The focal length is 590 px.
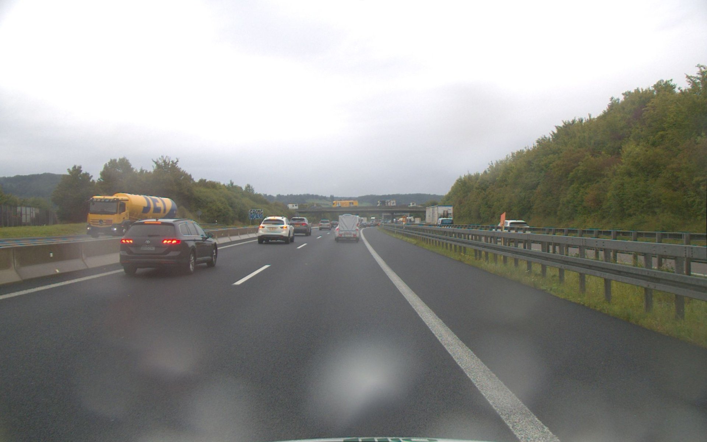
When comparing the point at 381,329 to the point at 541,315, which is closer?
the point at 381,329

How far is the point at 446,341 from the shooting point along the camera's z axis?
24.9ft

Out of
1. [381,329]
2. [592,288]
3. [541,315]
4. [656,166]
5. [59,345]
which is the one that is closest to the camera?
[59,345]

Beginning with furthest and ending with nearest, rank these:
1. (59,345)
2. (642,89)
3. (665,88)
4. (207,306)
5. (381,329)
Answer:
1. (642,89)
2. (665,88)
3. (207,306)
4. (381,329)
5. (59,345)

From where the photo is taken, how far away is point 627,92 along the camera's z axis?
68.6 meters

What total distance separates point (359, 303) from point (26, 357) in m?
5.73

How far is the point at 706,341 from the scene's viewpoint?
7865 mm

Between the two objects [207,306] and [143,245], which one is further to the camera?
[143,245]

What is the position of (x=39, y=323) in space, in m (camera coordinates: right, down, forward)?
(-4.61, 1.46, 8.57)

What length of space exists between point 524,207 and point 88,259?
64210 millimetres

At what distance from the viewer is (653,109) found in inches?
2116

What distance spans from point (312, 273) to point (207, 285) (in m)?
4.09

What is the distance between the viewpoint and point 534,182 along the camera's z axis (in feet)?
242

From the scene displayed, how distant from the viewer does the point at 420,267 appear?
65.2ft

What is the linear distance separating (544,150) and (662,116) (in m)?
22.9

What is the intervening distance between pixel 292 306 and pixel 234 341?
310 cm

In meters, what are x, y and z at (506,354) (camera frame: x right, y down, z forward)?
(1.69, 1.50, 6.82)

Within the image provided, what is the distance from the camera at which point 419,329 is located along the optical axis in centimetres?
827

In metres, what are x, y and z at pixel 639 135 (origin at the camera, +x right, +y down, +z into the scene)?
(24.86, -6.92, 52.68)

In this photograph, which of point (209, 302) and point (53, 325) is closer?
point (53, 325)

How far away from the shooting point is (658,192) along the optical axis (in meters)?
39.3

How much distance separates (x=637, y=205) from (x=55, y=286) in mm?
42839

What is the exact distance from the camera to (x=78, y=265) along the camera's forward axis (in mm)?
16544
